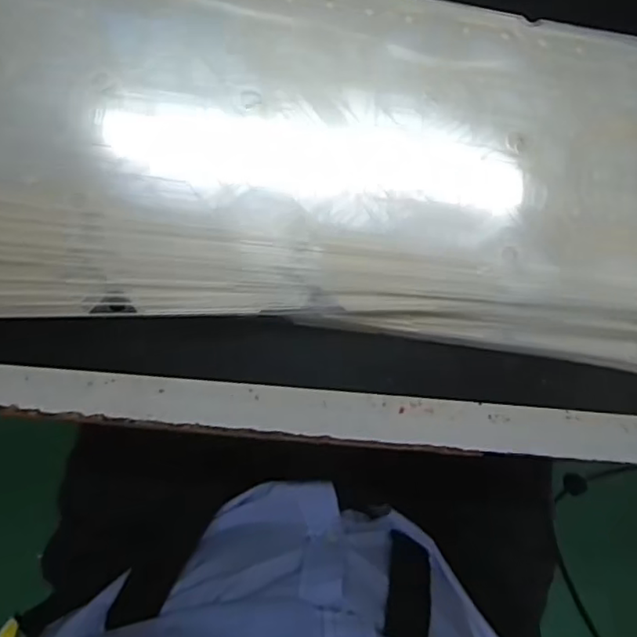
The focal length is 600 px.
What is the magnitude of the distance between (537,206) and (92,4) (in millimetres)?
221

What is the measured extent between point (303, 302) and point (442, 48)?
136 mm

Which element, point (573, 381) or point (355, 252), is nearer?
point (355, 252)

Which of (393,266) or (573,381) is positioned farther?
(573,381)

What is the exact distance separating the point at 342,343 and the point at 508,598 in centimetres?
38.3

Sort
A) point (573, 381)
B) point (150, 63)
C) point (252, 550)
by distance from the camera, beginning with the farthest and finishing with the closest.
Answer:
1. point (252, 550)
2. point (573, 381)
3. point (150, 63)

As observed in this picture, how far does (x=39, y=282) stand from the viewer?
27.0 cm

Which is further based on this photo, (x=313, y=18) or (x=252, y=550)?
(x=252, y=550)

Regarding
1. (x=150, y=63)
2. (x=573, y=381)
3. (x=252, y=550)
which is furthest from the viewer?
(x=252, y=550)

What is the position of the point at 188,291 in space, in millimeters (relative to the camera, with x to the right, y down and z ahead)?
(-56, -14, 272)

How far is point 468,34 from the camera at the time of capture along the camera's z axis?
0.855 ft

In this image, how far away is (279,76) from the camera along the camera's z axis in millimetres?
258

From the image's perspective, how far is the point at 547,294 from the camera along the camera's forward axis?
0.909 feet

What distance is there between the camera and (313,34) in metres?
0.26

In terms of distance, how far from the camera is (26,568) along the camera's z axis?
1.802ft

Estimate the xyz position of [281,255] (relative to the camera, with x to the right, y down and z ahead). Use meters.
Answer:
(-0.015, -0.030, 0.267)

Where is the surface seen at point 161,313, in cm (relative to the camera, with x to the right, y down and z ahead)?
(-6.8, -0.5, 27.4)

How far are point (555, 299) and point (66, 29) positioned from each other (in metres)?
0.25

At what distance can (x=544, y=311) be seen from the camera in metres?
0.28

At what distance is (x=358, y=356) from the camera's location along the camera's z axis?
35.0cm

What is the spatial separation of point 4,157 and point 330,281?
145 millimetres

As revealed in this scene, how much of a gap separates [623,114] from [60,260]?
0.27 m

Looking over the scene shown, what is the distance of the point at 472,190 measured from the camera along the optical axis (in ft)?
0.87
